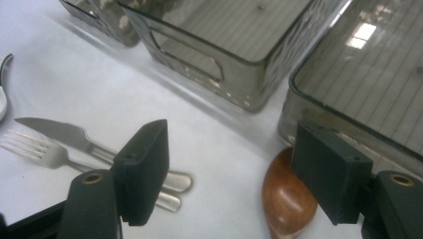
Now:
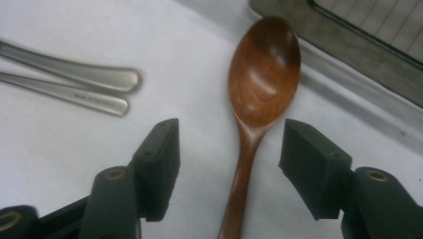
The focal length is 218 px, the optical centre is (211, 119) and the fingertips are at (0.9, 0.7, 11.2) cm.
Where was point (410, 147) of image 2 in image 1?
out of view
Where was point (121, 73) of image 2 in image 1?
[178, 176]
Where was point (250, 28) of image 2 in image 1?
[280, 152]
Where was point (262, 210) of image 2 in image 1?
out of view
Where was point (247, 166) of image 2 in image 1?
out of view
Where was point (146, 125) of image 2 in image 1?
[193, 222]
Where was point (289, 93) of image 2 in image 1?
[312, 206]
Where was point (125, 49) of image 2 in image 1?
[182, 157]
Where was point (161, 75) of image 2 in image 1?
[208, 180]
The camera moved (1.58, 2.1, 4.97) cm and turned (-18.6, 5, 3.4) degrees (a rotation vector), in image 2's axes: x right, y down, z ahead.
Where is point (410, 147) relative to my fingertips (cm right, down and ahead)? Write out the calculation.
Match in image 1: out of view, so can't triangulate
Depth ≈ 12.6 cm
Right of the camera ≈ 11.7 cm
Down from the camera ≈ 1.7 cm
From the fingertips = (right, down, depth) − fingertips = (11.7, 1.7, 12.6) − (0.9, 0.7, 11.2) = (10.8, 1.0, 1.4) cm
Between the fingers? no
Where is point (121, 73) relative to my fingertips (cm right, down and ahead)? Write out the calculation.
Match in image 1: (178, 176)
Lens distortion: small
With the camera's turn undone = (178, 176) rotated by (18.6, -5, -3.4) degrees = (161, 107)
Disparity in x = 161 − 121 = 40 px
Pixels from centre = 161 − 211 = -50 px
Depth = (focal length × move right − pixels from centre × move ahead) ÷ disparity = (218 × 1.58 − (-50) × 4.97) ÷ 40 = (344.44 − (-248.5)) ÷ 40 = 592.94 ÷ 40 = 14.8 cm
Right of the camera = (x − centre x) × depth ÷ focal length = (121 − 211) × 14.8 ÷ 218 = -6.1 cm
Down from the camera = (y − centre y) × depth ÷ focal length = (73 − 119) × 14.8 ÷ 218 = -3.1 cm
From the fingertips = (right, down, depth) − fingertips = (-6.1, -3.1, 14.8) − (0.9, 0.7, 11.2) = (-7.0, -3.8, 3.6) cm
Between the fingers? no
